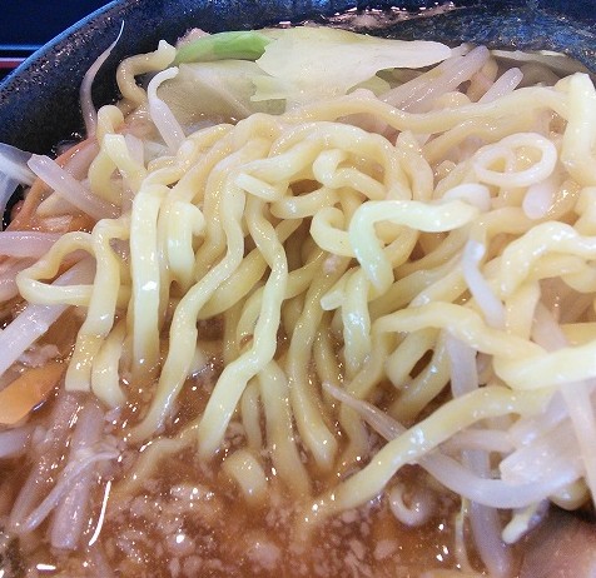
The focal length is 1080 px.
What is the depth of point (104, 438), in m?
0.18
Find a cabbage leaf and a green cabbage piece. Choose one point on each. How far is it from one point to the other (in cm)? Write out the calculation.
Cabbage leaf: at (333, 63), depth ≈ 21.8 cm
Green cabbage piece: at (283, 70), depth ≈ 21.8 cm
Difference across the image ≈ 1.0 cm
Depth difference = 21.8 - 21.8 = 0.0 cm
Straight-line distance = √(difference across the image² + depth difference²) = √(1.0² + 0.0²) = 1.0 cm
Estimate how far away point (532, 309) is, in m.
0.17
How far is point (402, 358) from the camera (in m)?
0.18
